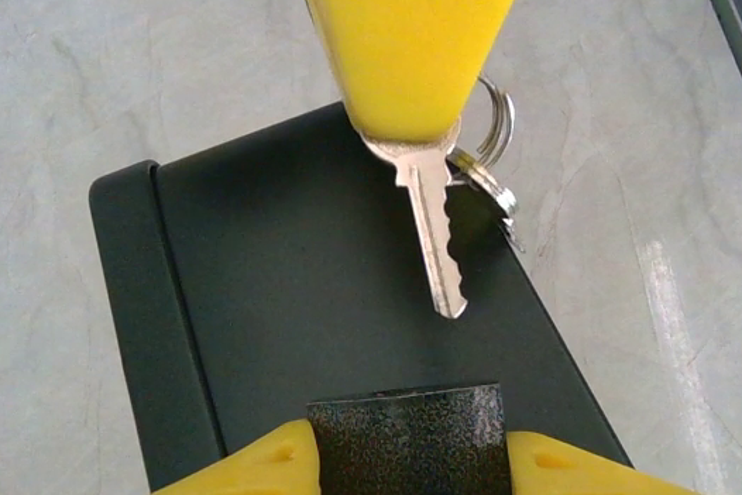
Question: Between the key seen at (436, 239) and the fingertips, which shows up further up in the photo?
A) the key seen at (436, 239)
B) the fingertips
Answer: A

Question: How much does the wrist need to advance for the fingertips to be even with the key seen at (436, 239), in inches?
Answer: 0.3 inches

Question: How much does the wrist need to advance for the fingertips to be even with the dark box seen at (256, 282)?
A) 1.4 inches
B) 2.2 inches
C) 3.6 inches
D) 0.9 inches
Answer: A

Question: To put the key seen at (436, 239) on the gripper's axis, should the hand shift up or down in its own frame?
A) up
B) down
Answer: A

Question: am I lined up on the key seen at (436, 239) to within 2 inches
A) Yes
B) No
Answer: A

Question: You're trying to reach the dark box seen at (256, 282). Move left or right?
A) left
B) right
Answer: A

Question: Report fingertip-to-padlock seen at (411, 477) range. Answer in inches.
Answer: 0.4 inches

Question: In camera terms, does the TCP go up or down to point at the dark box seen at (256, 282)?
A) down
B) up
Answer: B

